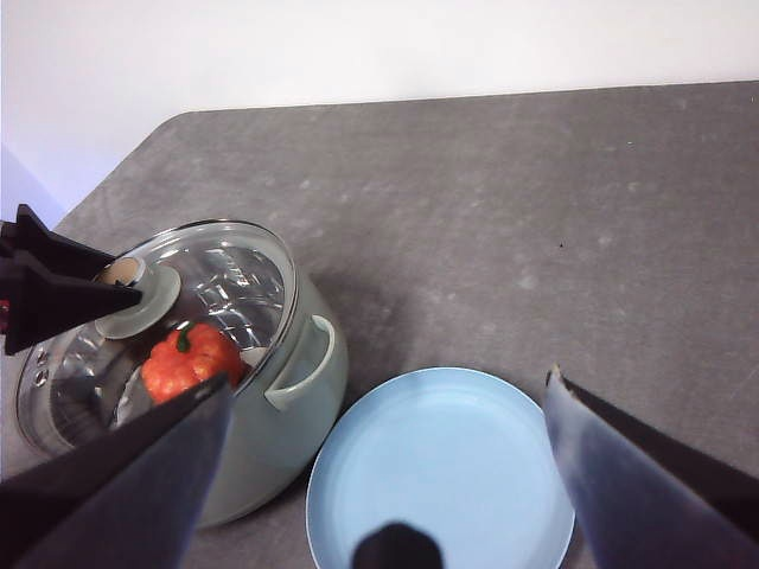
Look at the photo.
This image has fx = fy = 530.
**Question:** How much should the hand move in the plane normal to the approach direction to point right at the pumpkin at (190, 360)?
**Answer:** Left: 16.4 centimeters, then down: 14.8 centimeters.

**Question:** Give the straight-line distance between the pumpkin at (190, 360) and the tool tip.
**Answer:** ~35.3 centimeters.

